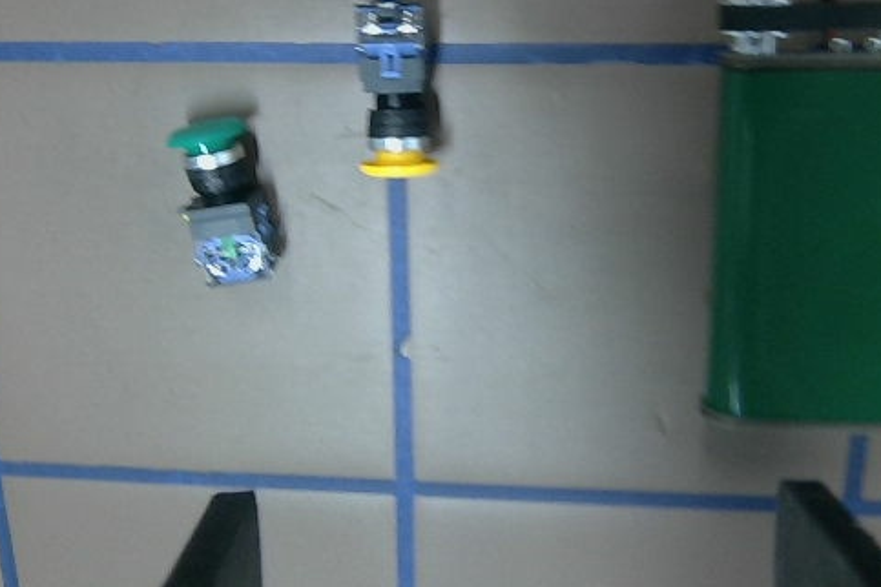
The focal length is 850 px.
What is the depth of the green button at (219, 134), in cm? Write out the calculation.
Actual size ≈ 3.7 cm
Edges: (168, 142), (247, 130)
Size in pixels = √((247 - 168)² + (142 - 130)²) = 80 px
Distance = focal length · actual size / size in pixels = 850 · 3.7 / 80 = 39.3 cm
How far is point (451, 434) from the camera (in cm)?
46.0
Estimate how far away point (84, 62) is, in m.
0.425
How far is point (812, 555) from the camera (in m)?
0.129
